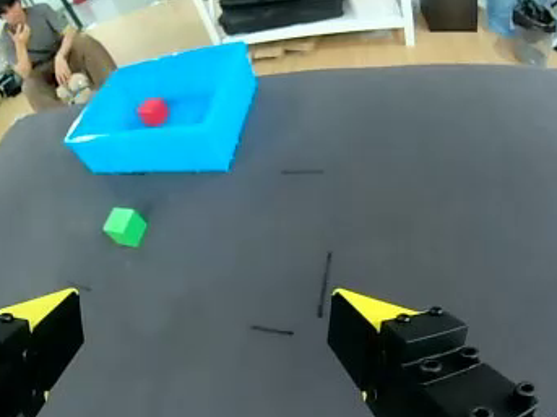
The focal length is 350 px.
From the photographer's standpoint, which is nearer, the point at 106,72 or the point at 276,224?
the point at 276,224

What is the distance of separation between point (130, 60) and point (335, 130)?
8.324 ft

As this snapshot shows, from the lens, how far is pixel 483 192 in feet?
0.938

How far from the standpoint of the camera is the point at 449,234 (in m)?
0.274

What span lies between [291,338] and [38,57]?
2.126 metres

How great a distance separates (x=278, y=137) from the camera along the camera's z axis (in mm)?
394

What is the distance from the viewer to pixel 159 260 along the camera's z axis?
0.331 meters

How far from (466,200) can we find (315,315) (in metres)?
0.171

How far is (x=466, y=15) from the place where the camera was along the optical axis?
4.857 feet

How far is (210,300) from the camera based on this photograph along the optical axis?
0.294 meters

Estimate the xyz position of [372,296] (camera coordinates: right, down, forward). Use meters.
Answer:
(0.077, 0.070, 0.264)

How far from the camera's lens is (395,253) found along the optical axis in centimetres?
27.9

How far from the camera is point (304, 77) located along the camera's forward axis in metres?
0.448

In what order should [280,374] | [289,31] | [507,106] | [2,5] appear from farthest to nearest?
[289,31]
[2,5]
[507,106]
[280,374]

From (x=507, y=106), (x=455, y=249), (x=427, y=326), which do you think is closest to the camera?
(x=427, y=326)

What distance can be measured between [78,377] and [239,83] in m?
0.373

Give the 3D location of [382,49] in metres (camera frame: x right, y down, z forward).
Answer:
(0.583, -0.819, 1.635)

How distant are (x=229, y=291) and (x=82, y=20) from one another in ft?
14.625

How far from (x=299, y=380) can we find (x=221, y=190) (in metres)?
0.214

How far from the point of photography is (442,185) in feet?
0.992

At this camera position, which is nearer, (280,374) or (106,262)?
(280,374)

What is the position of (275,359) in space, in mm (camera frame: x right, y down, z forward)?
(1, 118, 252)

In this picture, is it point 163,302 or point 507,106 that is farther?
point 507,106
